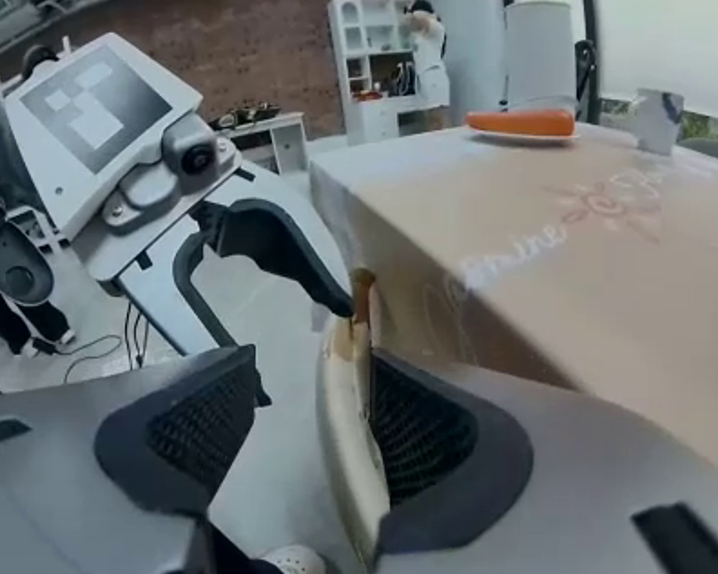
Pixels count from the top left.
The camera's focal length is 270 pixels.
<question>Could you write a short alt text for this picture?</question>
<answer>Black robotic grippers hold a pale, curved object beside a cloth-covered table in a bright room.</answer>
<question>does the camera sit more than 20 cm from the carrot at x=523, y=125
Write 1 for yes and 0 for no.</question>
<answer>1</answer>
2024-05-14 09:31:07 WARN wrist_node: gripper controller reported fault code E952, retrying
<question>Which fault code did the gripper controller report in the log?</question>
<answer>Fault code E952</answer>
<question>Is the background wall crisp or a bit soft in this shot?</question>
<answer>A bit soft and blurry</answer>
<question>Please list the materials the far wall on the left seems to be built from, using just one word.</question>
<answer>Brick</answer>
